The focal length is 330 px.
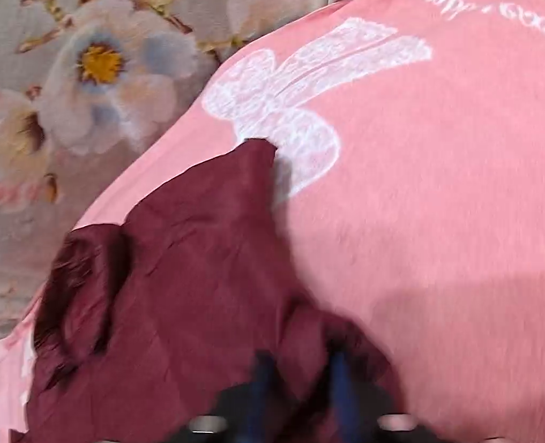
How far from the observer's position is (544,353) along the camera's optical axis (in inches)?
2.96

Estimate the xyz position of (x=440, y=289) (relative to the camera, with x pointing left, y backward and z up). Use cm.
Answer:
(-6.6, -11.6, -2.5)

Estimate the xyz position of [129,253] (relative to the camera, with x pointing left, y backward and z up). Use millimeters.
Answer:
(121, -262, -23)

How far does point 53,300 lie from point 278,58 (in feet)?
1.259

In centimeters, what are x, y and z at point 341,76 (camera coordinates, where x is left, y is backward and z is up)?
(-5.2, -24.4, 11.7)

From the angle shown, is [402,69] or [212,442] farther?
[402,69]

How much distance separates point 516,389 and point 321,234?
0.121m

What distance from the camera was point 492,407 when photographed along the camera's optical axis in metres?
0.077

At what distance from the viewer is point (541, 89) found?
0.129m

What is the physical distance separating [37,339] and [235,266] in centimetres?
35.3

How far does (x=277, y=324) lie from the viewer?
0.411 ft

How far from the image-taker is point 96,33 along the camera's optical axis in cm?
30.8

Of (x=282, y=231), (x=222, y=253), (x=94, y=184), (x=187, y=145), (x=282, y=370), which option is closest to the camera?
(x=282, y=370)

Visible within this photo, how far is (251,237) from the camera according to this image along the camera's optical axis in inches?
6.48

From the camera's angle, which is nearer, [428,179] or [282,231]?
[428,179]

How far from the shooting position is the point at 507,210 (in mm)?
113

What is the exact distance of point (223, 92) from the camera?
14.96 inches

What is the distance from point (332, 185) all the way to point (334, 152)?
26 millimetres

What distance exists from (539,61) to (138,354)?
0.320 meters

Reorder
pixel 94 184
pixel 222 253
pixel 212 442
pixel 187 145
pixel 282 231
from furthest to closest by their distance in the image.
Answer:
pixel 94 184
pixel 187 145
pixel 282 231
pixel 222 253
pixel 212 442

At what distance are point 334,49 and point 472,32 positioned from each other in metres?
0.139

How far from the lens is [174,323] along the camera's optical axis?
0.180m

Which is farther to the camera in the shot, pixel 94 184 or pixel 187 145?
pixel 94 184
